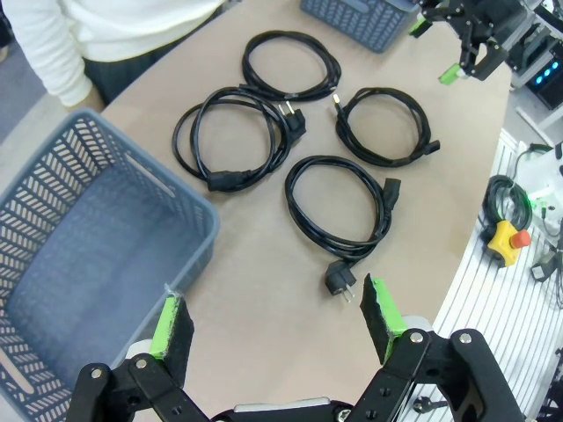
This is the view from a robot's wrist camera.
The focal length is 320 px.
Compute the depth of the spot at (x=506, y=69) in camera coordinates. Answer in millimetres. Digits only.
649
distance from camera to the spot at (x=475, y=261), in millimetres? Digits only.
619
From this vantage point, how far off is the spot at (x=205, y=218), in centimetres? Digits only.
31.3
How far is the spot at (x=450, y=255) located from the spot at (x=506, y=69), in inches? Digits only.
23.9
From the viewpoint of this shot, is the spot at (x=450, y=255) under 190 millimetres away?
Nope.
